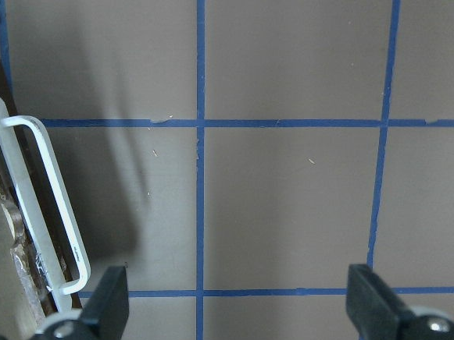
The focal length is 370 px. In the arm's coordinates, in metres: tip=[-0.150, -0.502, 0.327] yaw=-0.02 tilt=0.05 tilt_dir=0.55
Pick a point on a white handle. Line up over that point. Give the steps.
White handle: pixel (3, 122)
Going straight down, the gripper lands at: (213, 172)
Gap right in the picture ≈ -0.178 m
Gap up in the picture ≈ 0.068 m
Picture right, in the arm's axes = (cos(yaw), sin(yaw)) = (cos(-0.02), sin(-0.02)) = (1.000, -0.020)
Picture up, in the arm's axes = (-sin(yaw), cos(yaw)) = (0.020, 1.000)
Move = gap right × picture right + gap up × picture up = -0.178 × (1.000, -0.020) + 0.068 × (0.020, 1.000) = (-0.177, 0.072) m
Target = tip + move = (-0.150, -0.502) + (-0.177, 0.072) = (-0.327, -0.430) m
Length of the move = √((-0.177)² + 0.072²) = 0.191 m
Lined up before the move (within 0.02 m)? 0.191 ≥ 0.02, so no
